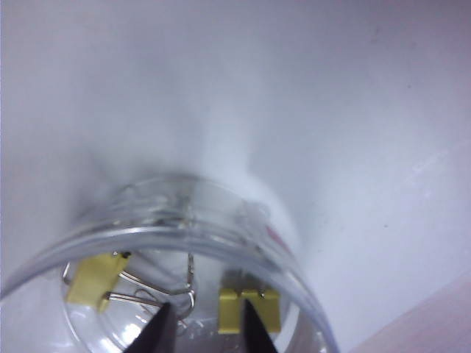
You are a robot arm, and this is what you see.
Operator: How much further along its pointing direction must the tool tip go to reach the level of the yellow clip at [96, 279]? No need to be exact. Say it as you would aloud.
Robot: Thirty-one millimetres.
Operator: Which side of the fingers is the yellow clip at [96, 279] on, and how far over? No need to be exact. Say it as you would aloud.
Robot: Forty-eight millimetres left.
